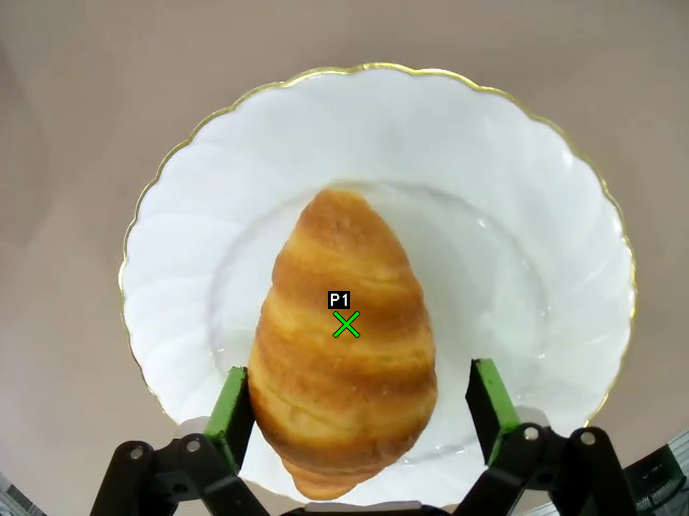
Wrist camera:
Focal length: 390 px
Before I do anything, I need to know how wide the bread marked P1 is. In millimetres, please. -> 61 mm
